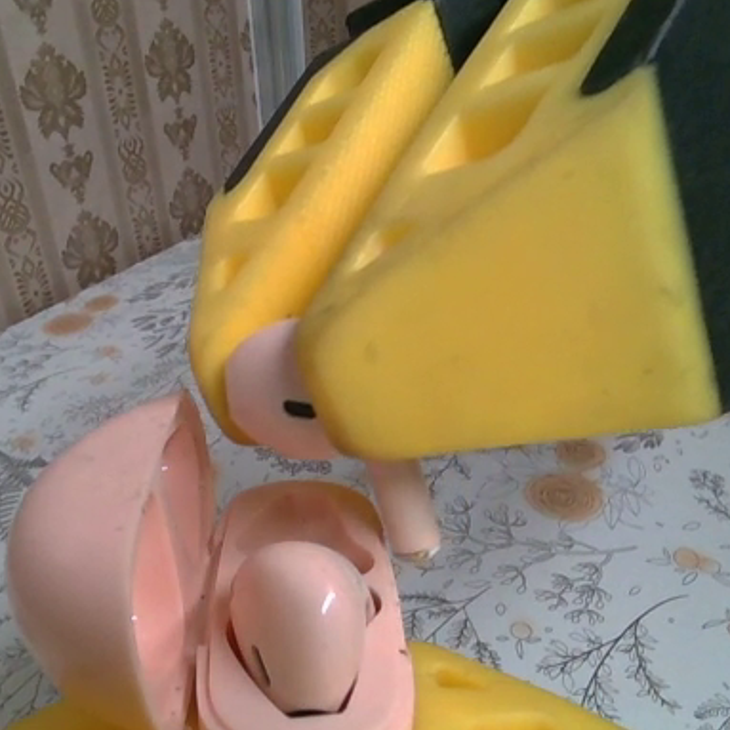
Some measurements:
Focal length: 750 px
If the robot exchanged the positions of the earbud at pixel <302, 599> and the lid, would the lid appear on the left or right of the earbud at pixel <302, 599>?
Right.
Compared with the right side of the image, does the left side show less or more of the lid?
More.
